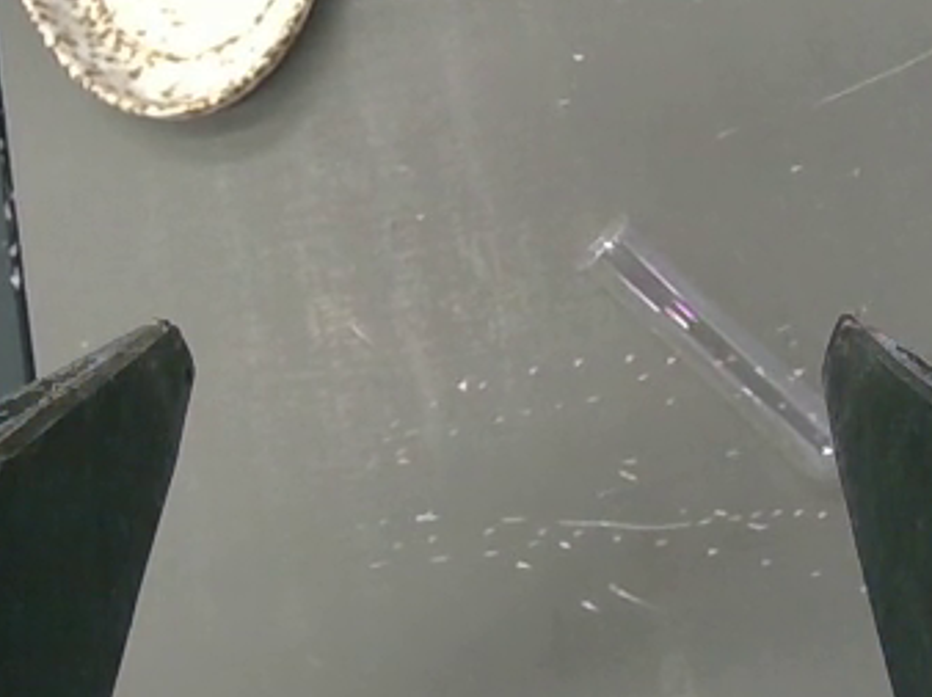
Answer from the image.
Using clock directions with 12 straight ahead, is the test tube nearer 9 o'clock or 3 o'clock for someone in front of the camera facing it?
9 o'clock
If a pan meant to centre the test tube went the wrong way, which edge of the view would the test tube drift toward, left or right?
right
